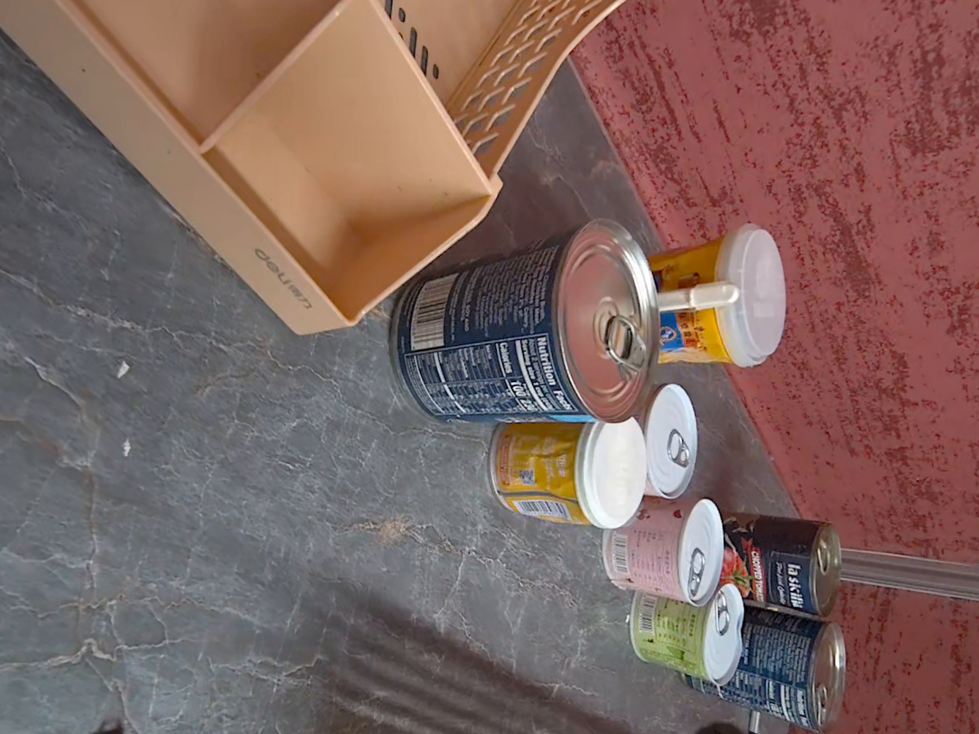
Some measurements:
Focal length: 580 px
**Question:** What's the range from the camera to the blue-labelled can @ <524, 335>? Report lengths in mm. Reply in plain English.
**Answer:** I'd estimate 251 mm.

**Question:** How far apart, point to point, are the blue-labelled can @ <524, 335> and the beige file organizer @ <362, 97>? Report lengths in mm. Reply in plain English.
**Answer:** Somewhere around 110 mm.

**Question:** What would a ruler say the blue-labelled can @ <524, 335> is, lengthwise? Report lengths in mm. Reply in plain English.
**Answer:** close to 136 mm

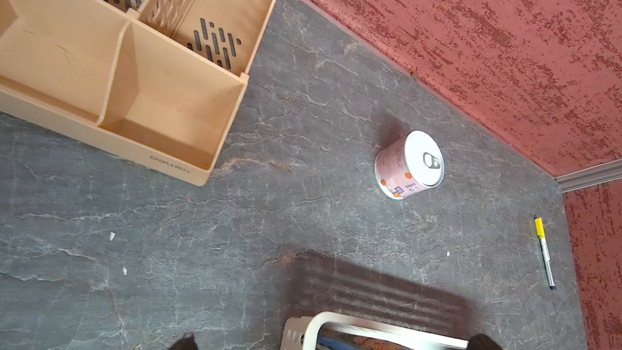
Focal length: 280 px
**Question:** What's the range from the camera to the pink can? Report lengths in mm. Reply in plain English.
**Answer:** I'd estimate 356 mm.

**Question:** What would a ruler say the pink can is, lengthwise? Report lengths in mm. Reply in plain English.
**Answer:** close to 96 mm

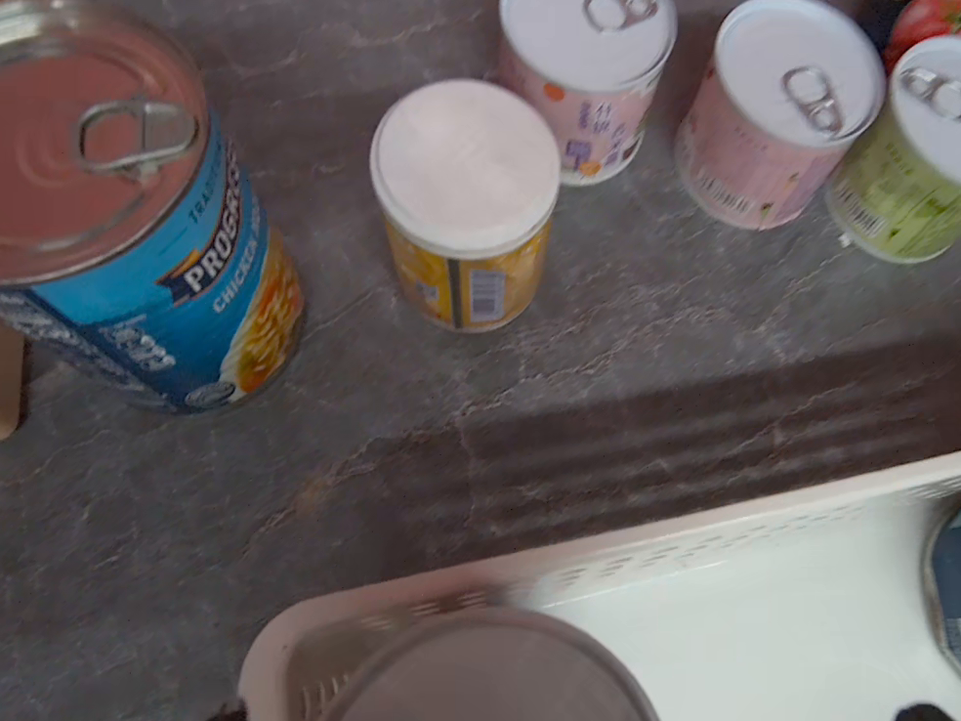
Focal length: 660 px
**Question:** What's the range from the camera to the blue-labelled can @ <56, 175>? Report lengths in mm. Reply in plain English.
**Answer:** I'd estimate 174 mm.

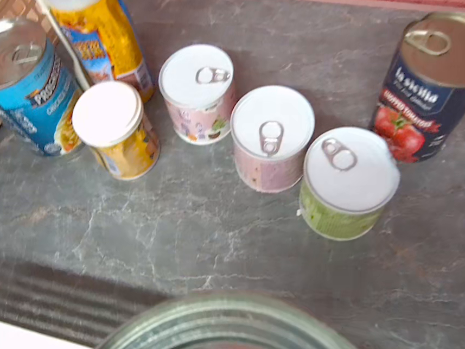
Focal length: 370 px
**Question:** What's the range from the camera to the silver-topped can @ <197, 87>? Report lengths in mm. Reply in plain English.
**Answer:** I'd estimate 360 mm.

